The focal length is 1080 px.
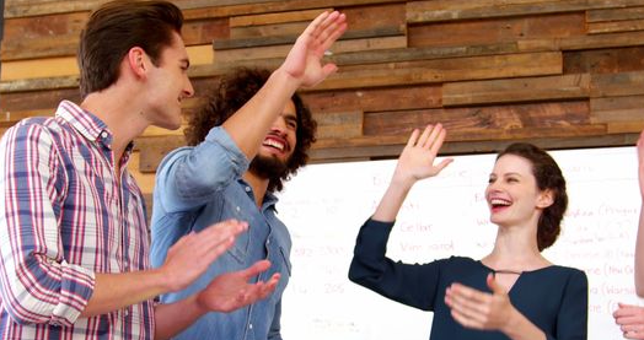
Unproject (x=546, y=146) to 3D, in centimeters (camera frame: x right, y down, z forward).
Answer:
(72, -8, 346)

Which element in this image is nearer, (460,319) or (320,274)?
(460,319)

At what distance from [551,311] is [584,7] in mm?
1583

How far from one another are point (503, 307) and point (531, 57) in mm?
1711

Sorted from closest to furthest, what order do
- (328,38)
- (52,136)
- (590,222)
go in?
(52,136) → (328,38) → (590,222)

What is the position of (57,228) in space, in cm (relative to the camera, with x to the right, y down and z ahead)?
(-40, 9, 165)

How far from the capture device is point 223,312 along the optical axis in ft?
6.53

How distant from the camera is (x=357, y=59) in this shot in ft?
12.3

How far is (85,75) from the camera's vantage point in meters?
1.99

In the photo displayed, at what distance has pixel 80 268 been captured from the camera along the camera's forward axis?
162cm

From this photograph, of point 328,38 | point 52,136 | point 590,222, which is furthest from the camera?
point 590,222

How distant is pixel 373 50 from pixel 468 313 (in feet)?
6.05

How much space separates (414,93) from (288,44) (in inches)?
19.7

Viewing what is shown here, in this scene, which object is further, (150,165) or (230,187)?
(150,165)

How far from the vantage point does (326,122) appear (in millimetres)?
3703

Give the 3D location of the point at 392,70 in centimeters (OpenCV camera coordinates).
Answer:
(24, -34, 370)

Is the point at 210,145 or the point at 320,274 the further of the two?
the point at 320,274

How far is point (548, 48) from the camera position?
3.57m

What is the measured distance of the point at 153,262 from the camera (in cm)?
221

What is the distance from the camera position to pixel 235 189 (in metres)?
2.22

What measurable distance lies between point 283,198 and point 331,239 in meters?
0.22

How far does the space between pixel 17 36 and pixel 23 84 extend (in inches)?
8.3

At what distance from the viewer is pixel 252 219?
2.25 meters
